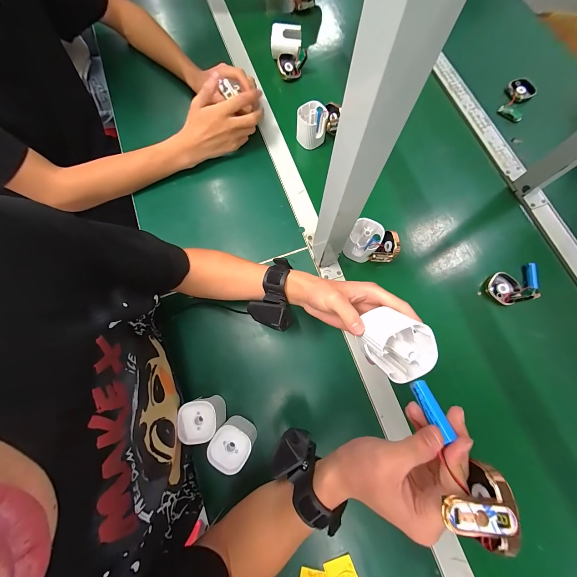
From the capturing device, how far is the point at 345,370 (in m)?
0.493

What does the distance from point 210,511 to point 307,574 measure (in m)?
0.165

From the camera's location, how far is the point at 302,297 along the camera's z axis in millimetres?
347

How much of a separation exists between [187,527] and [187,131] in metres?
0.620

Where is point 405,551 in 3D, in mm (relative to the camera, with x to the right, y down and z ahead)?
(168, 377, 371)

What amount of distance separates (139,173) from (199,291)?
11.51 inches

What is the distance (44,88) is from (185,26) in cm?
48.8

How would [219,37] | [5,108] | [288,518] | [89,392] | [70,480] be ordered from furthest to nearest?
1. [219,37]
2. [5,108]
3. [288,518]
4. [89,392]
5. [70,480]

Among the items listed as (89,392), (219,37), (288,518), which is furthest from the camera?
(219,37)

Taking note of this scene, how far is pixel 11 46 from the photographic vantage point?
0.461 meters

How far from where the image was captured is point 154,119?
0.825m

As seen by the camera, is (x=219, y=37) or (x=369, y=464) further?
(x=219, y=37)

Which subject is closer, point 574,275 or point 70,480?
point 70,480

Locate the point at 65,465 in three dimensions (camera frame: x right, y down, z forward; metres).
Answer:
(-0.156, 0.123, 0.181)

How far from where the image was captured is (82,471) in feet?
0.621

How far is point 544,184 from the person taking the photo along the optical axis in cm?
50.2

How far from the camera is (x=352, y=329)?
271 mm

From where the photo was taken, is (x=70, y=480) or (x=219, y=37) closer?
(x=70, y=480)

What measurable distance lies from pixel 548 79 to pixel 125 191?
3.975 ft

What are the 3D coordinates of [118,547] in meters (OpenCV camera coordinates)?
(-0.131, 0.199, 0.200)

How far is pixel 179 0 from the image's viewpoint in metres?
0.678

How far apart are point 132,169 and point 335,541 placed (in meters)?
0.723

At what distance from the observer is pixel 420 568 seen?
14.44 inches
